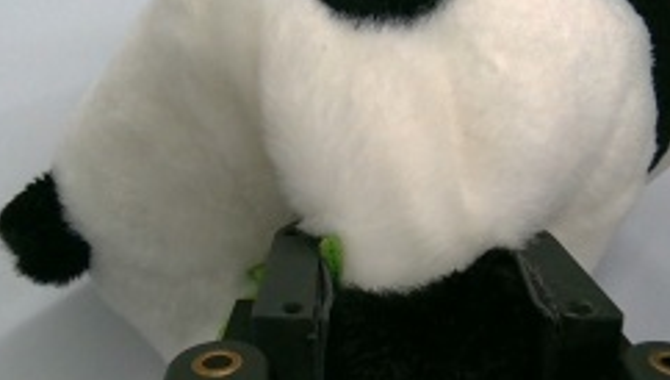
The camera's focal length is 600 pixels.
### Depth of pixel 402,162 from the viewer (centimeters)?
8.9 centimeters.

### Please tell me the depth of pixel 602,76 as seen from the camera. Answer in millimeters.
113 millimeters.

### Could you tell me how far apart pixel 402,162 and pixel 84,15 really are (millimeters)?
217 millimeters.

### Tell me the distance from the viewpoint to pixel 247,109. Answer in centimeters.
11.9 centimeters.

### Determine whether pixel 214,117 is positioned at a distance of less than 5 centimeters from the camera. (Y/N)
N.

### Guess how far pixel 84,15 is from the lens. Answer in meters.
0.261 meters.

